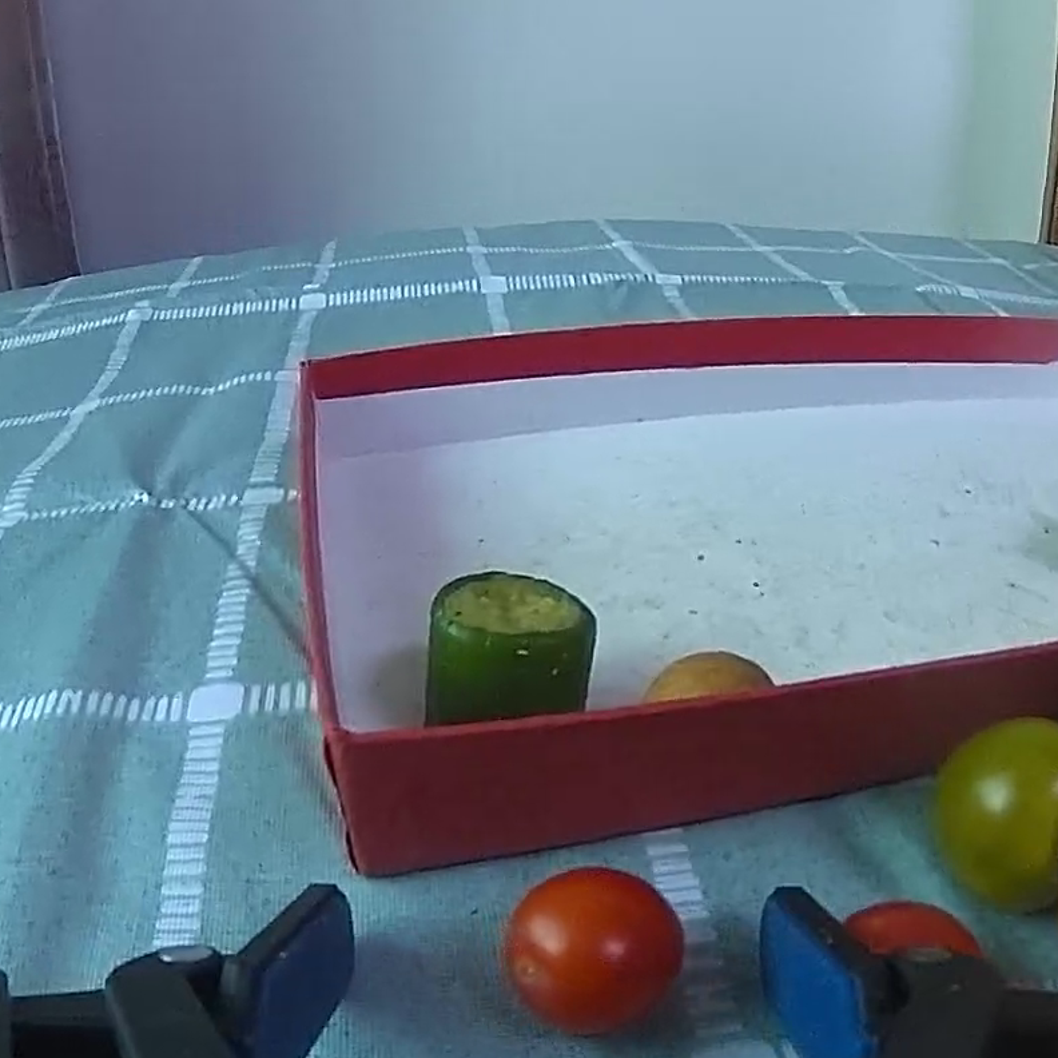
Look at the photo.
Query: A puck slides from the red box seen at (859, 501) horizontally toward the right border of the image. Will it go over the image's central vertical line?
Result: no
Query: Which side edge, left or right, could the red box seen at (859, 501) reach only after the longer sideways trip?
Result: left
